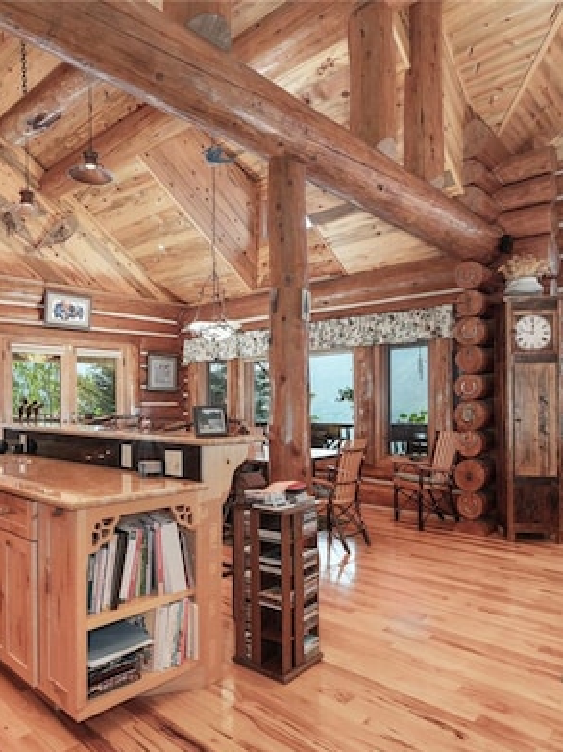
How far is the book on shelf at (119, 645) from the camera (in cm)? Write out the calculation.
Edges: (87, 661), (151, 636)
Physical span ≈ 29.3 cm
Apparent span = √((151 − 87)² + (661 − 636)²) = 69 px
Focal length ≈ 540 px
Depth = focal length × physical span ÷ apparent span = 540 × 29.3 ÷ 69 = 229.3 cm
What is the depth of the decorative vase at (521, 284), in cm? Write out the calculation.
Edges: (504, 289), (543, 287)
Physical span ≈ 36.3 cm
Apparent span = √((543 − 504)² + (289 − 287)²) = 39 px
Depth = focal length × physical span ÷ apparent span = 540 × 36.3 ÷ 39 = 502.6 cm
